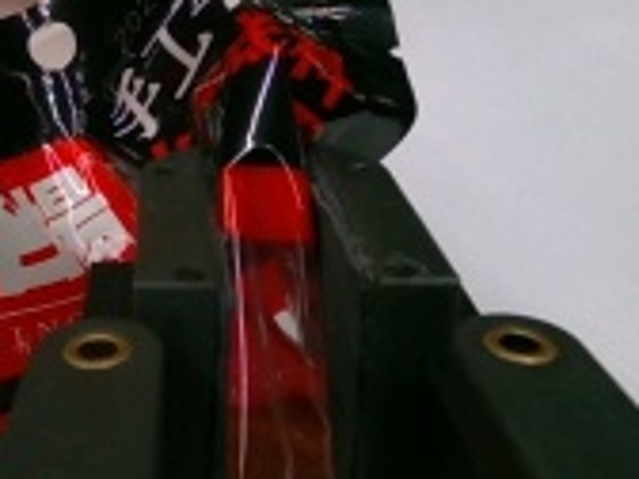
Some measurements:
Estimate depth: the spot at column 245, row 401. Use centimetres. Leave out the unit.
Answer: 8
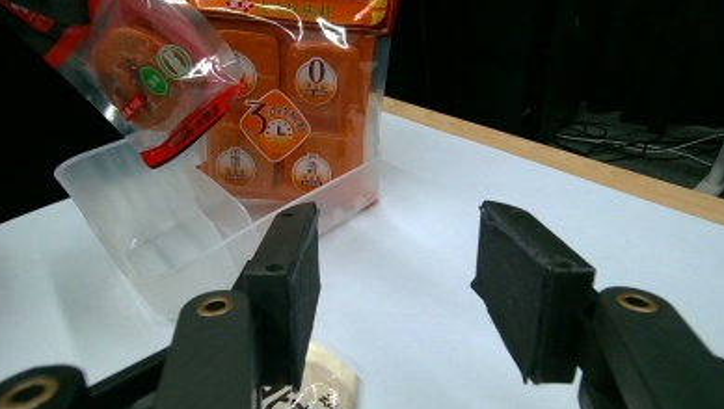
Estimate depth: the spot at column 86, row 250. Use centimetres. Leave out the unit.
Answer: 37
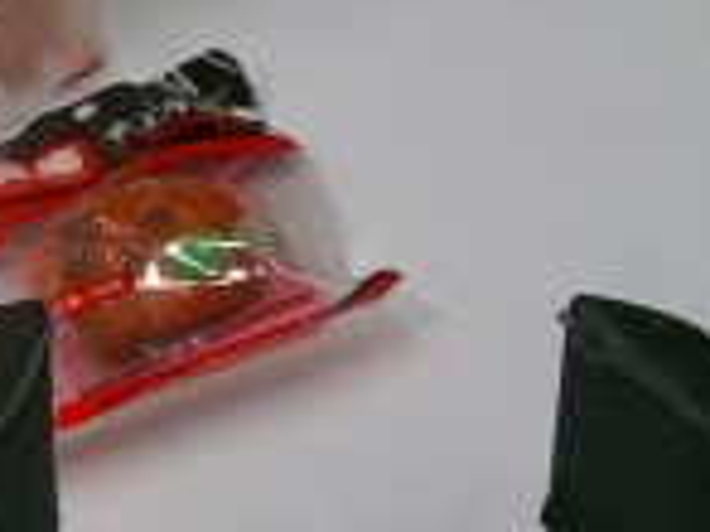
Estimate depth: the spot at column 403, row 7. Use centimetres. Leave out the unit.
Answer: 40
